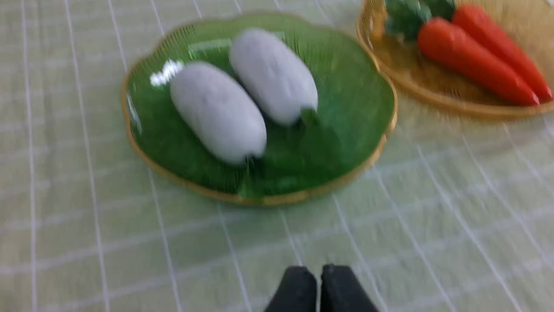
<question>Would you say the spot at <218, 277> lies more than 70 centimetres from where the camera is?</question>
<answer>no</answer>
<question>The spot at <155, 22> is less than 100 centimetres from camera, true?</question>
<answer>yes</answer>
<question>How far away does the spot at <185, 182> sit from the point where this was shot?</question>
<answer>44.0 centimetres</answer>
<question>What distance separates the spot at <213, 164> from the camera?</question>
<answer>49.3 centimetres</answer>
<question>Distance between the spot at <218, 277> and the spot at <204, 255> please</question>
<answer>2.4 centimetres</answer>
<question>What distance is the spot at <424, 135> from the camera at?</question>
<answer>51.2 centimetres</answer>
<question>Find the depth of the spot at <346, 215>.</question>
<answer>45.2 centimetres</answer>
